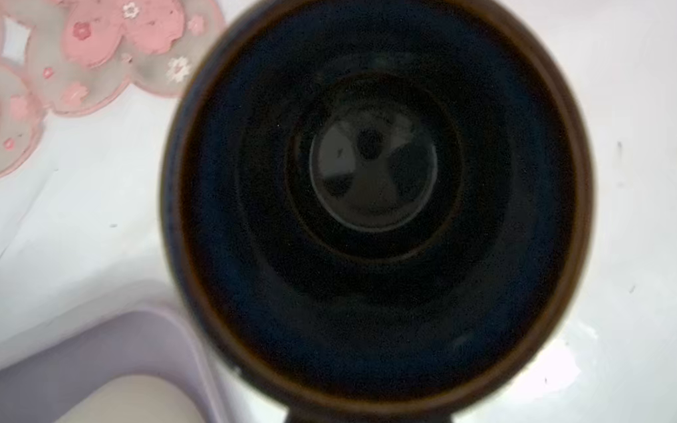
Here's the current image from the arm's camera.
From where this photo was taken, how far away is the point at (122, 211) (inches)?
10.6 in
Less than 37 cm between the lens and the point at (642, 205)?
yes
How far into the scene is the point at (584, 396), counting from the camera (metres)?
0.246 m
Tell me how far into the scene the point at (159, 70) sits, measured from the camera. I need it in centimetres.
25.4 cm
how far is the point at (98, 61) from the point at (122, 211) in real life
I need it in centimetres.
8.3 cm
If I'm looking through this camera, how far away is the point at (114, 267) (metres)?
0.274 m
